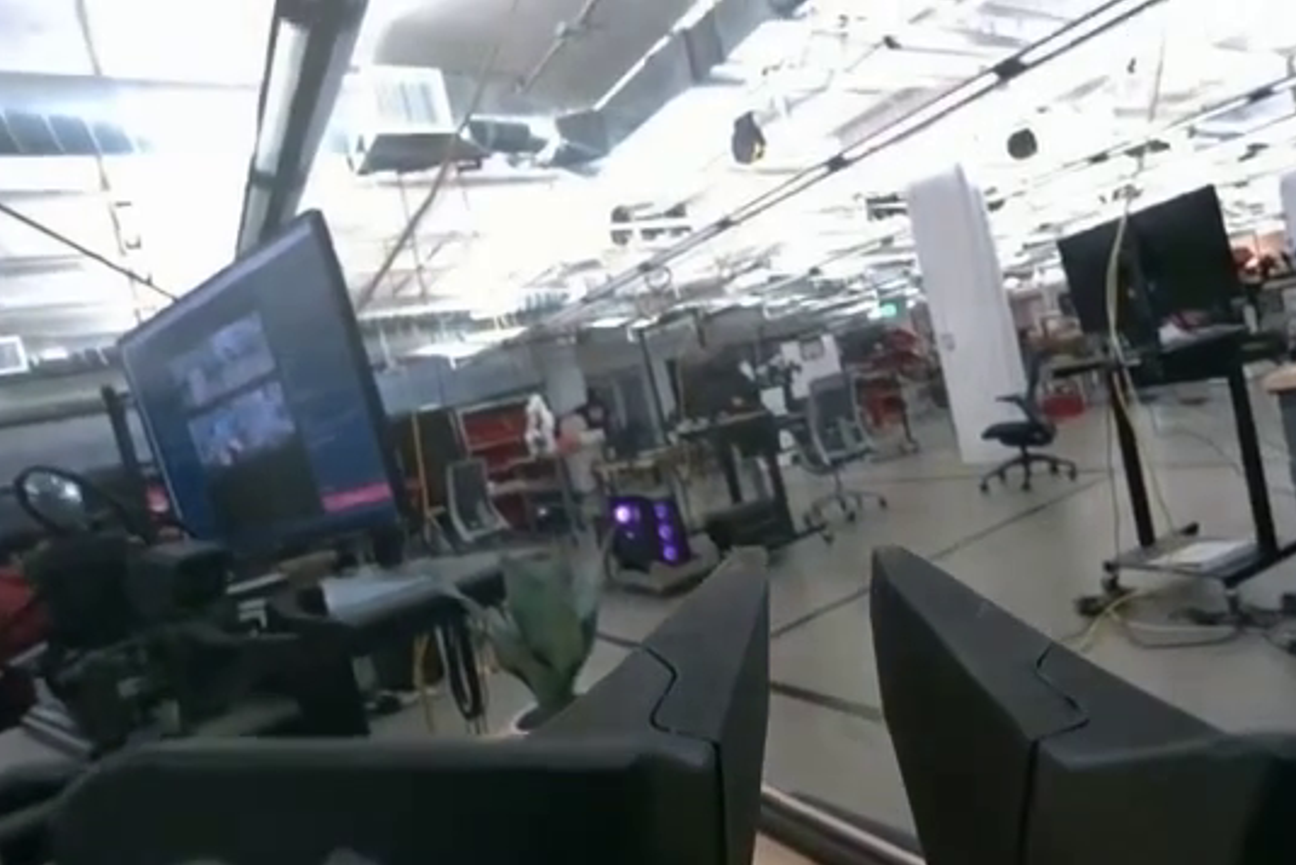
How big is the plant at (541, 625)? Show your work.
Real span ~ 12.9 cm
Edges: (531, 692), (554, 553)
Span in pixels = sqrt((554 - 531)**2 + (692 - 553)**2) = 141 px
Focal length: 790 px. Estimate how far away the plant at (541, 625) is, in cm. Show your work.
Depth = focal length * real span / span in pixels = 790 * 12.9 / 141 = 72.3 cm
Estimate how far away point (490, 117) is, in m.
4.270
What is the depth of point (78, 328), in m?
4.025
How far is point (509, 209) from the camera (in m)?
5.168
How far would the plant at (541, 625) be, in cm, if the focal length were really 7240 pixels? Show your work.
Depth = focal length * real span / span in pixels = 7240 * 12.9 / 141 = 662.4 cm
